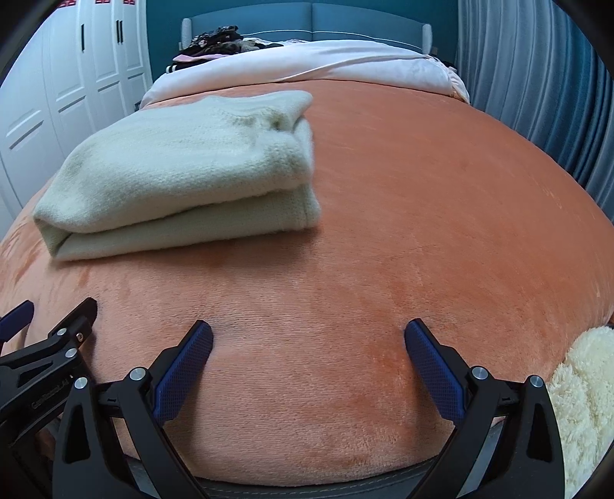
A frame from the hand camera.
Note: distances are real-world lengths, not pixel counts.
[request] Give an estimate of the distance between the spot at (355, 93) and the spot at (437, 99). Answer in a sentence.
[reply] My estimate is 49.9 cm.
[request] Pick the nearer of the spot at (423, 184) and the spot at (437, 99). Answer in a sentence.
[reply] It looks like the spot at (423, 184) is nearer.
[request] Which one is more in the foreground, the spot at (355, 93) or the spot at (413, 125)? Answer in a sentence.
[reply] It's the spot at (413, 125).
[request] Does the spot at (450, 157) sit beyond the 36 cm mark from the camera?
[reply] no
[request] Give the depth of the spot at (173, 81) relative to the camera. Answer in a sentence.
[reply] It's 64.9 cm away.
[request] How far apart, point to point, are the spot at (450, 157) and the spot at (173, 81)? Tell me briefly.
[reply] Looks like 103.8 cm.
